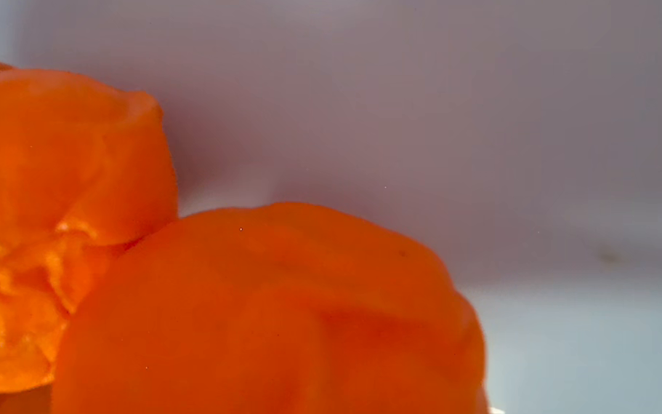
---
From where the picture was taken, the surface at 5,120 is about 8.0 cm away.
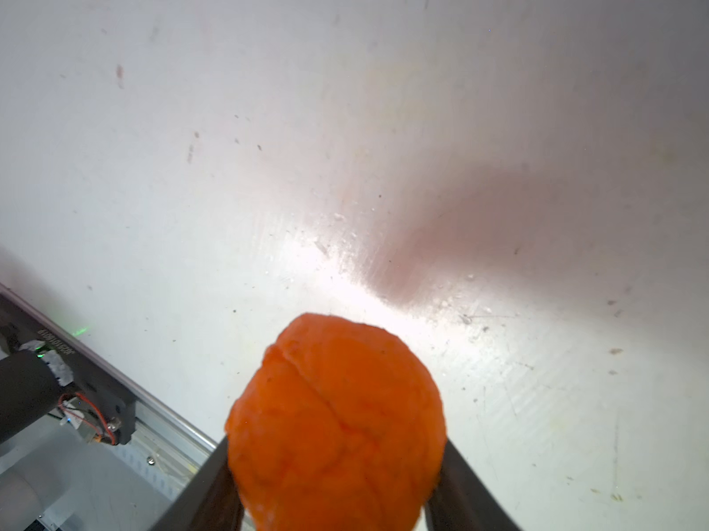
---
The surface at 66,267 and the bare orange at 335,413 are 29.5 cm apart.
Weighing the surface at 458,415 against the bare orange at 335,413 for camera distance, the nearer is the bare orange at 335,413.
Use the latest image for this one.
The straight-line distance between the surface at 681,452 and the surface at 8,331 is 51.8 cm.
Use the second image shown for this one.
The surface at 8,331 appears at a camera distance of 28.6 cm.
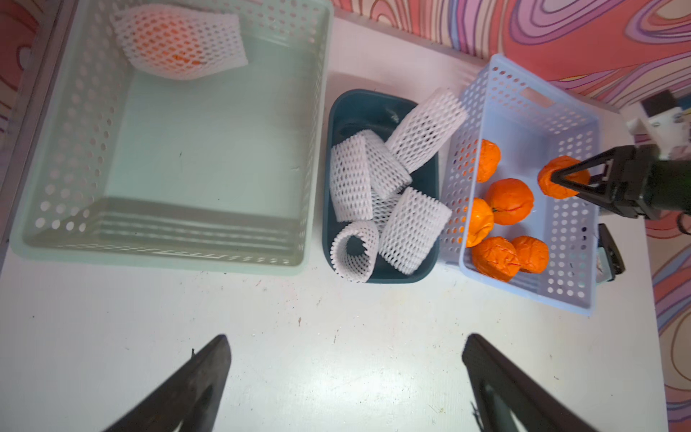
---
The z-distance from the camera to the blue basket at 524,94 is 43.1 cm.
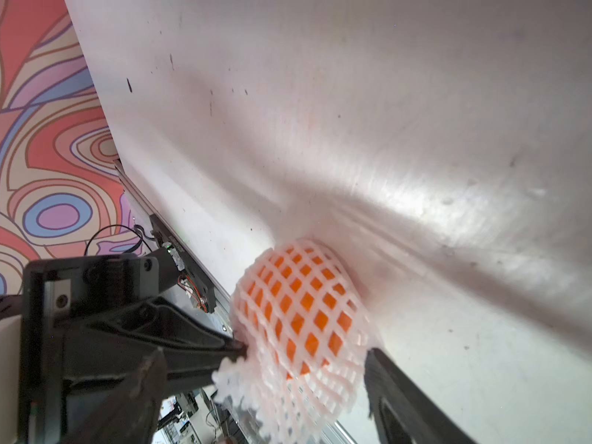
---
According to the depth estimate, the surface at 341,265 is 14.3 cm from the camera.
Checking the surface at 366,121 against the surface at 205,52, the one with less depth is the surface at 366,121.
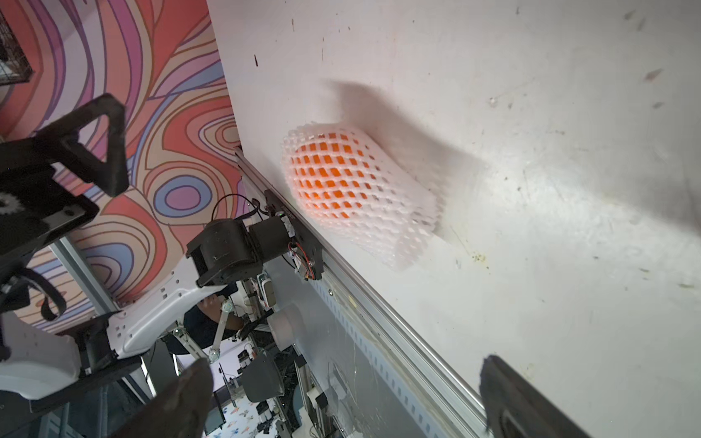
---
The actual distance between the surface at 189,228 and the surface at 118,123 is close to 53.8 cm.
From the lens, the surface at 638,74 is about 9.6 cm away.
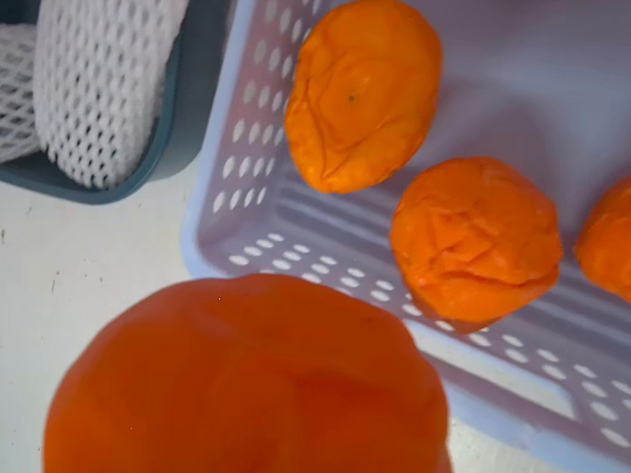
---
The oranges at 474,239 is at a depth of 17.9 cm.
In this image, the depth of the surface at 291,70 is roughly 21.6 cm.
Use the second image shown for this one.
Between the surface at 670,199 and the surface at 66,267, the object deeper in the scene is the surface at 66,267.
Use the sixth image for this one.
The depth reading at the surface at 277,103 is 21.3 cm.
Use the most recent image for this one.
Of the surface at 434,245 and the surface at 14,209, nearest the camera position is the surface at 434,245.
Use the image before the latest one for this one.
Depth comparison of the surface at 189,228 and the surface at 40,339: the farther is the surface at 189,228.
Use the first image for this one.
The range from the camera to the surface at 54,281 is 8.1 cm.
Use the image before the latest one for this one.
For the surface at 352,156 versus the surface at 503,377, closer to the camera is the surface at 503,377.
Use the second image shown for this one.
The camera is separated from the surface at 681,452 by 13.2 cm.
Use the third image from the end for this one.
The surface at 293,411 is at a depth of 11.5 cm.
